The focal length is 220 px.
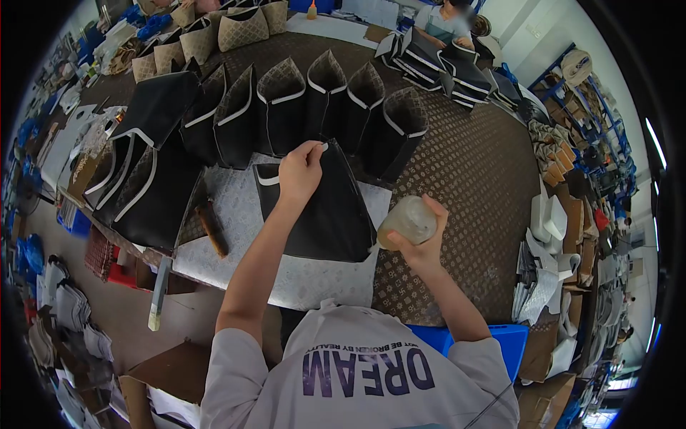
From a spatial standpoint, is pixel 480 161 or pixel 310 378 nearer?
pixel 310 378

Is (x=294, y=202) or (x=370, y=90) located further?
(x=370, y=90)

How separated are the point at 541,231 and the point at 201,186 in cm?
159.3

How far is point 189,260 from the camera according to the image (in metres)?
0.583

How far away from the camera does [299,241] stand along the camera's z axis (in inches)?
17.13

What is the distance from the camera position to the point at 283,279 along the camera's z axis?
0.619 m

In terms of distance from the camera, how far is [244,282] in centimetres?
31.8

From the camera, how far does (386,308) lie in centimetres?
64.5

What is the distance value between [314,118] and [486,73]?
157.7cm

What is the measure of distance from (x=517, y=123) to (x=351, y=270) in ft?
5.879

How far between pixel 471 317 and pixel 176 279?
137.6 centimetres

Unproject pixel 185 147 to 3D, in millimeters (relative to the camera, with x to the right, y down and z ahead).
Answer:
(-465, -225, 526)

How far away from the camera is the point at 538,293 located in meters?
0.670

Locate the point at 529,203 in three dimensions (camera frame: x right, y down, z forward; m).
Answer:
(1.143, -0.106, 0.940)

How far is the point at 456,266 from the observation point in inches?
28.80

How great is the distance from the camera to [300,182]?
1.118 feet

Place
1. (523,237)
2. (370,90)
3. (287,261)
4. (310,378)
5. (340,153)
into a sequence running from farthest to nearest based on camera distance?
(523,237)
(370,90)
(287,261)
(340,153)
(310,378)

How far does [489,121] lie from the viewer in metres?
1.067

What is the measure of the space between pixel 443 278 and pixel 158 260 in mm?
837

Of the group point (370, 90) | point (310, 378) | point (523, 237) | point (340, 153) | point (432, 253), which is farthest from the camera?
point (523, 237)

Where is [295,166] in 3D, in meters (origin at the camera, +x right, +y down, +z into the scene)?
(-0.068, -0.089, 0.342)

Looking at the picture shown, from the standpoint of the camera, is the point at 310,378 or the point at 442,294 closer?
the point at 310,378

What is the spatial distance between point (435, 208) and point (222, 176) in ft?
2.193
